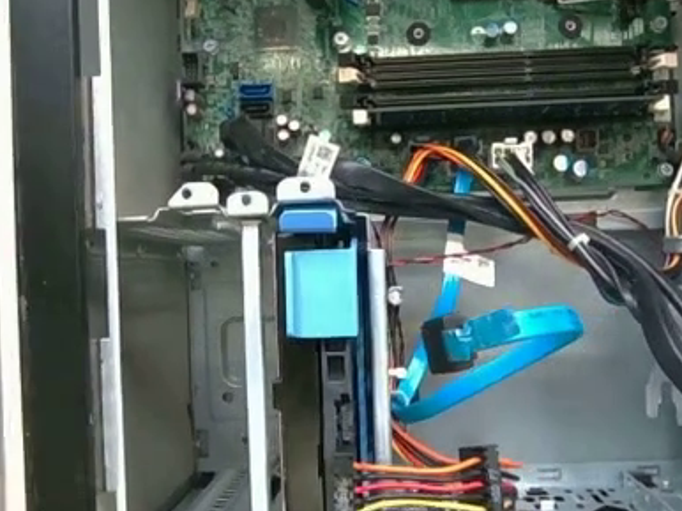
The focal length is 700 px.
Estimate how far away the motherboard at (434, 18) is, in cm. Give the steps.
True span ~ 24.2 cm
Edges: (182, 18), (672, 18)
Apparent span = 672 - 182 = 490 px
Distance from the camera = focal length * true span / apparent span = 700 * 24.2 / 490 = 34.6 cm
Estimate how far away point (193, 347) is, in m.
0.37
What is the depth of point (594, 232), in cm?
29.6
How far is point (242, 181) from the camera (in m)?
0.30
